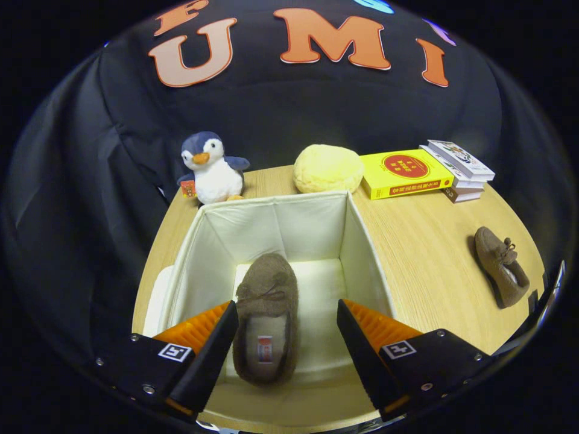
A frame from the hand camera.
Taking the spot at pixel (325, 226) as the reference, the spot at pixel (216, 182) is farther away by 0.16 metres.
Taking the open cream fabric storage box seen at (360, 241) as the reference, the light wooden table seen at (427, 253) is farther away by 0.13 metres.
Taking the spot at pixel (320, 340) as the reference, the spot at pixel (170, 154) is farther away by 0.46 metres.
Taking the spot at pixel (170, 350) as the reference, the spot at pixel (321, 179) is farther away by 0.35 metres.
